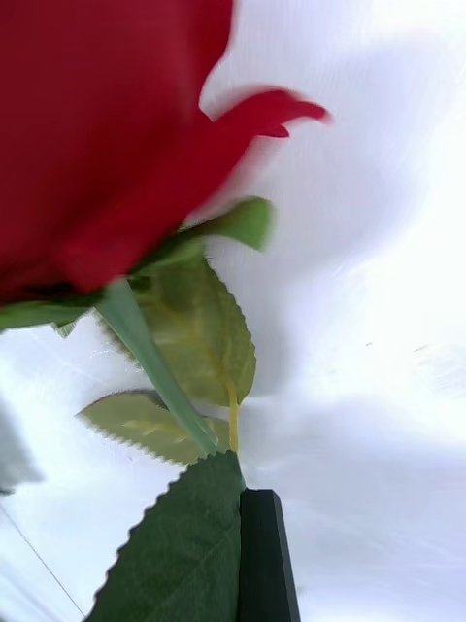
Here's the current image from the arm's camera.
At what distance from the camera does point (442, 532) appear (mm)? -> 119 mm.
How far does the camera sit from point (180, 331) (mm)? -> 111 mm.
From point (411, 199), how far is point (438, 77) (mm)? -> 25 mm.
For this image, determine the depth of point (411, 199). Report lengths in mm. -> 88 mm.
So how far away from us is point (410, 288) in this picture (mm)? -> 95 mm.
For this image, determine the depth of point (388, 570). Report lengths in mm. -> 130 mm.
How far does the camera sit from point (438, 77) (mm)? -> 78 mm.
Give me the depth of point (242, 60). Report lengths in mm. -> 85 mm.
